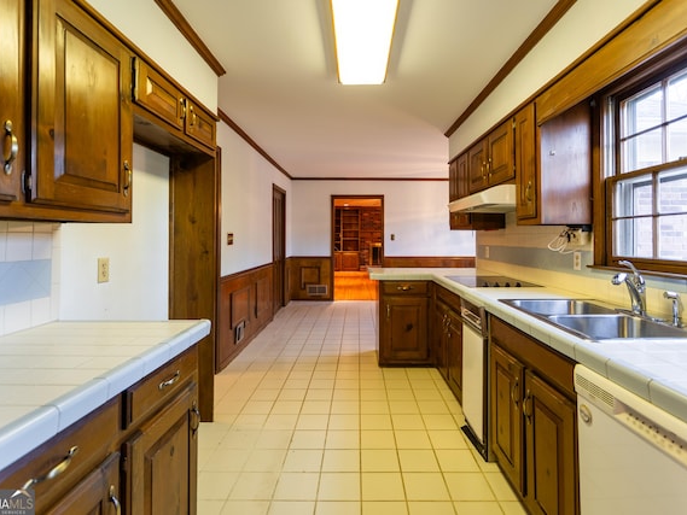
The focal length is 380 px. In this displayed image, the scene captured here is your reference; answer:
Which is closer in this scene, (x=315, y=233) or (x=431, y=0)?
(x=431, y=0)

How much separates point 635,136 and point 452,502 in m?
2.04

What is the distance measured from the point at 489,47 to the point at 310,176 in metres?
5.12

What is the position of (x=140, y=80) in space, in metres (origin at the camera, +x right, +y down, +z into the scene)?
(-0.87, -0.76, 1.63)

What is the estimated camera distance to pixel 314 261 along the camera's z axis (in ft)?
24.3

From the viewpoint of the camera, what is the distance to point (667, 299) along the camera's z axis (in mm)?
1608

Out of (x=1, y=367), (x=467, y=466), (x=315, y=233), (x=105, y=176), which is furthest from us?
(x=315, y=233)

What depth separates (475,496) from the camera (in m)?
1.81

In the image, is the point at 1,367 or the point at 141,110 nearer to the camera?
the point at 1,367

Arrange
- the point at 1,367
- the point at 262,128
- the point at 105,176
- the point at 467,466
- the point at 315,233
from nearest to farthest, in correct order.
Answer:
the point at 1,367
the point at 105,176
the point at 467,466
the point at 262,128
the point at 315,233

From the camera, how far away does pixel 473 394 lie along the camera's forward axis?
88.3 inches

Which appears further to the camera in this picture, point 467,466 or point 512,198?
point 512,198

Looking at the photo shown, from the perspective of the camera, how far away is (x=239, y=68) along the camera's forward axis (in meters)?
2.66

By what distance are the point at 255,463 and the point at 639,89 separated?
280 cm

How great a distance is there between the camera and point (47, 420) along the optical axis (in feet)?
2.46

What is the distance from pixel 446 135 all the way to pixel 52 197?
155 inches

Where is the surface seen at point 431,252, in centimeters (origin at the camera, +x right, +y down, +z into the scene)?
(172, -9, 744)

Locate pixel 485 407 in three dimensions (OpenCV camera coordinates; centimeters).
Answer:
(78, 82, 207)

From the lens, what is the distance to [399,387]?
10.3 feet

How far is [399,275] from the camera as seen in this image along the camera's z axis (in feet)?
11.7

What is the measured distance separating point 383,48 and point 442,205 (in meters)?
5.34

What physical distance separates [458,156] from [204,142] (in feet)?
8.26

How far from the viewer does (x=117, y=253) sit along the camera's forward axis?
2.01 meters
